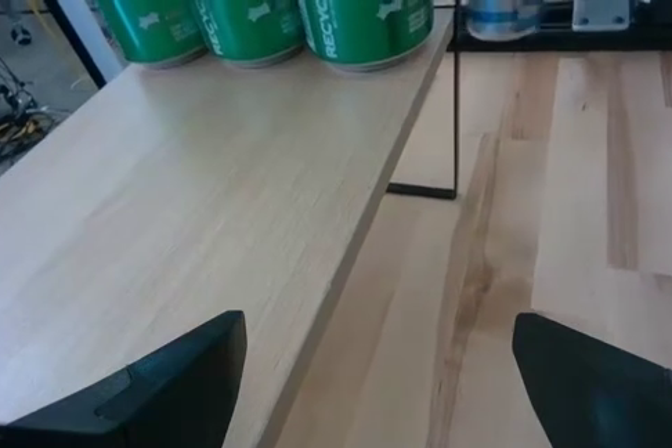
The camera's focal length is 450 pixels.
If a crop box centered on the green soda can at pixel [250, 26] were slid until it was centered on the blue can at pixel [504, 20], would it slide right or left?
right
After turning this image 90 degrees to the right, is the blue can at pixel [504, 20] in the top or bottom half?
bottom
